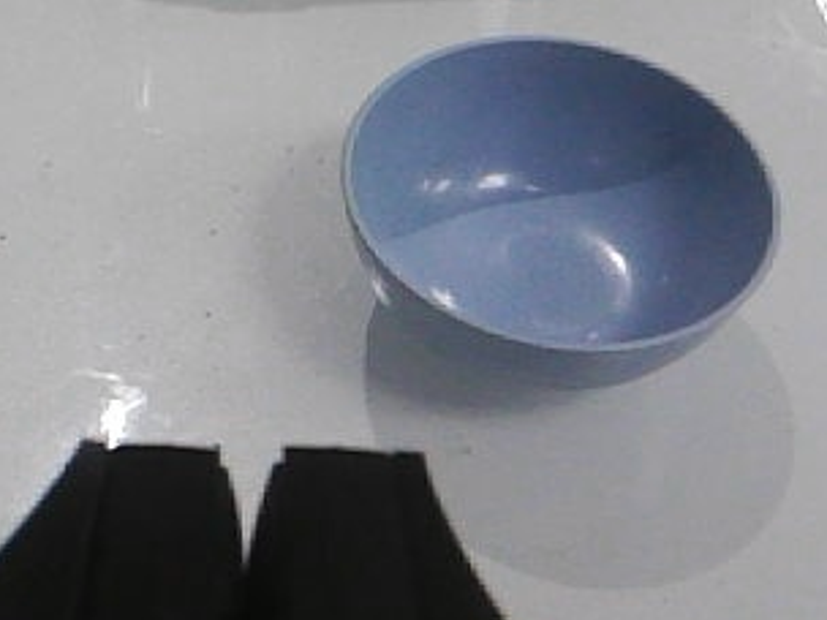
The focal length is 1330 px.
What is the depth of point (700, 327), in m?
0.38
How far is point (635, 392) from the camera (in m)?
0.43
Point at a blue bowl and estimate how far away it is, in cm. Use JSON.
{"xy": [561, 213], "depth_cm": 47.2}
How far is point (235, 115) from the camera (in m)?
0.51
